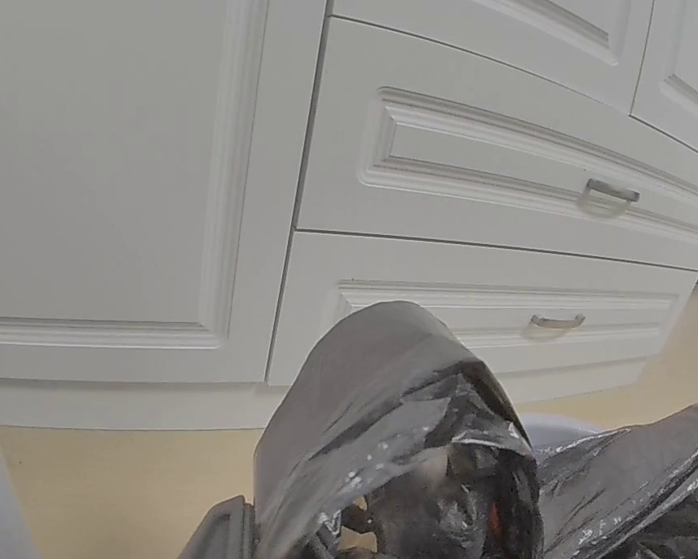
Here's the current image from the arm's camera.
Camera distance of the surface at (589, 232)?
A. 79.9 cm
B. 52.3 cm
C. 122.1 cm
B.
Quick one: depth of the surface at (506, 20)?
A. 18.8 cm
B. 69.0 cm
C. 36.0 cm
C.
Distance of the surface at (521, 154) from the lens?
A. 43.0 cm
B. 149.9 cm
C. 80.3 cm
A.
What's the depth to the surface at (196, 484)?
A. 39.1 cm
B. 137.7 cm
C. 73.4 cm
A.
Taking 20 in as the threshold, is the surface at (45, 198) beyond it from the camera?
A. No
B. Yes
A.
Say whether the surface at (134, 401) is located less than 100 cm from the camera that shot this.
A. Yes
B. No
A.
